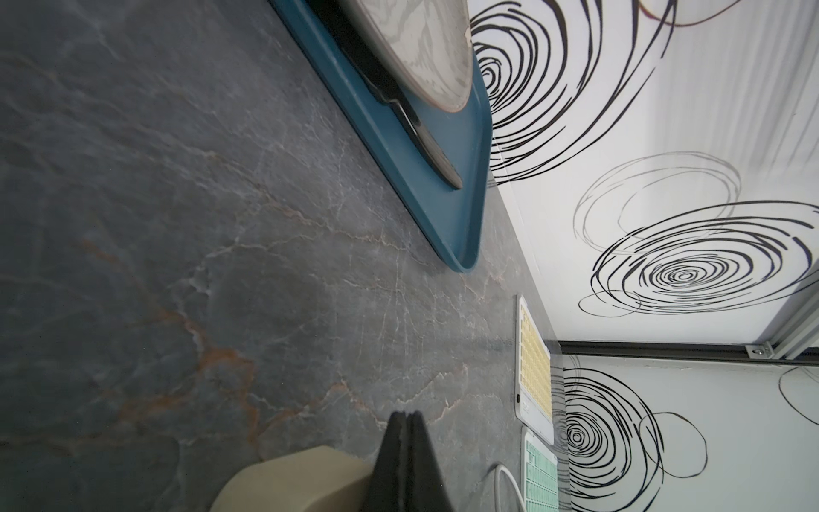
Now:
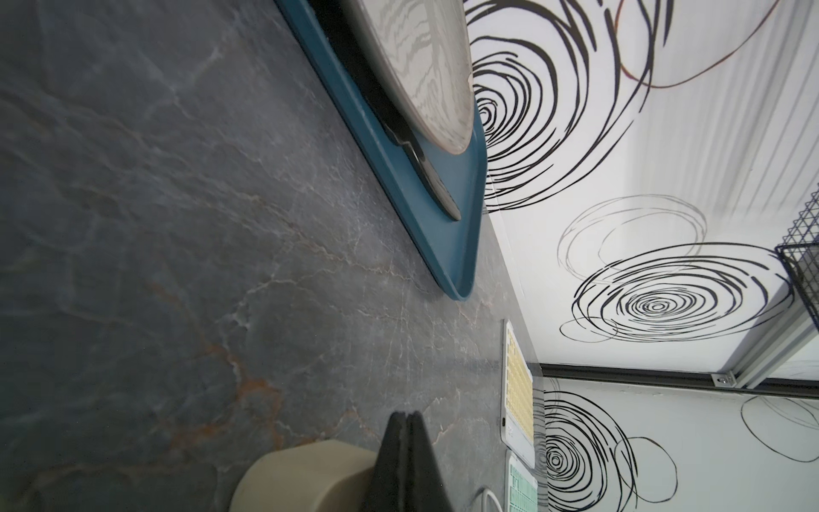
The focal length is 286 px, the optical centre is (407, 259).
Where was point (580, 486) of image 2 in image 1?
[603, 462]
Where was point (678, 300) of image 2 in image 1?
[708, 267]
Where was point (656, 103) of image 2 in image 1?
[681, 45]
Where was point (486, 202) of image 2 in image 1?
[494, 173]
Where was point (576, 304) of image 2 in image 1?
[595, 277]
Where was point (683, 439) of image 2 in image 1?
[714, 413]
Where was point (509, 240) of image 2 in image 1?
[520, 212]
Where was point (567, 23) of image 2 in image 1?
out of view
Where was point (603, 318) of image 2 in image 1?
[625, 291]
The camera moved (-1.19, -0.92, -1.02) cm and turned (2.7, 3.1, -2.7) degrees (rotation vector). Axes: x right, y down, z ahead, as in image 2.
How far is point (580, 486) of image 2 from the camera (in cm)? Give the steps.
In image 1: (603, 462)
Lens distortion: small, but non-square pixels can throw off triangulation
Estimated depth ≈ 69.0 cm
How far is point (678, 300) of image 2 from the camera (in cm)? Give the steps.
In image 1: (708, 267)
Lens distortion: small
With the camera's turn undone = (708, 267) rotated by (-2.7, -3.1, 2.7) degrees = (677, 293)
Disparity in y = 293 − 300 = -7 px, too small to triangulate
Estimated depth ≈ 52.2 cm
